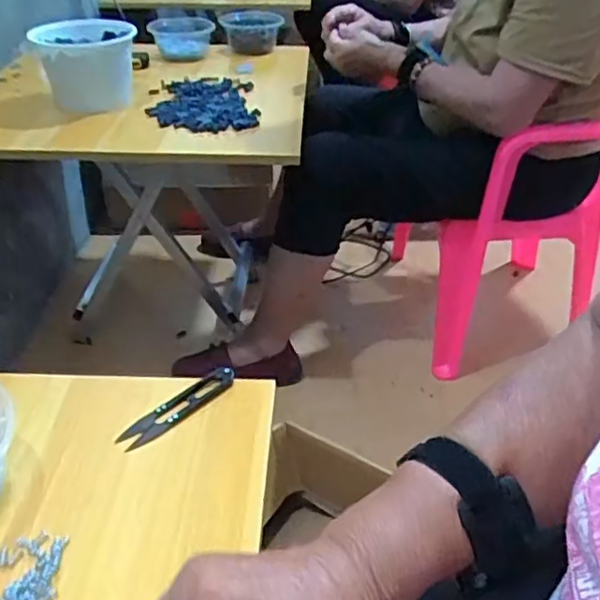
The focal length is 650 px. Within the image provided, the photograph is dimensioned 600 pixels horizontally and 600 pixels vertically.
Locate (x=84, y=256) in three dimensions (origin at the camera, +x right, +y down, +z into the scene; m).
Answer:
(-0.550, -0.110, 1.653)

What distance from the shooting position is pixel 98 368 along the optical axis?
1401 mm

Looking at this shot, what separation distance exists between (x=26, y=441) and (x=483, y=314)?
1208mm

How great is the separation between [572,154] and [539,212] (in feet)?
0.374

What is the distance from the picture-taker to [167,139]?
3.109 feet

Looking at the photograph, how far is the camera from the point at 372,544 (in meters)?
0.310

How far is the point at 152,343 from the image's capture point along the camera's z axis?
4.664ft

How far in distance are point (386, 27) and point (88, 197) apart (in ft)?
2.910

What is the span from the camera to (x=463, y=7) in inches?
43.44

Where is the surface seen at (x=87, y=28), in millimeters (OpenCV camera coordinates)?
(-335, -428, 1017)

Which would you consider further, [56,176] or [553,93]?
[56,176]

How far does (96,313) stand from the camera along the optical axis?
4.513ft

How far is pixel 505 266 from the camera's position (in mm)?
1585

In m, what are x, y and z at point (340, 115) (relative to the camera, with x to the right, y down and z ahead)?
(0.078, -0.359, 1.255)

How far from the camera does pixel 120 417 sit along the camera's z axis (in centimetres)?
49.8

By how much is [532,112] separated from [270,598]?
2.942 feet

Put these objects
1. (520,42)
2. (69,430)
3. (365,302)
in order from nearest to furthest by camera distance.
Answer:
1. (69,430)
2. (520,42)
3. (365,302)

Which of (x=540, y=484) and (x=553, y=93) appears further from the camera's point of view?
(x=553, y=93)

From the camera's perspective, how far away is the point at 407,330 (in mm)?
1409

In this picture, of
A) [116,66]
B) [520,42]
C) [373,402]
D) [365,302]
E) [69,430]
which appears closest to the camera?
[69,430]

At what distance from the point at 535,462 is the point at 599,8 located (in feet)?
2.589

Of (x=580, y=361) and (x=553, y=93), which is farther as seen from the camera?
(x=553, y=93)

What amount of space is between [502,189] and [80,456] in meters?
0.827
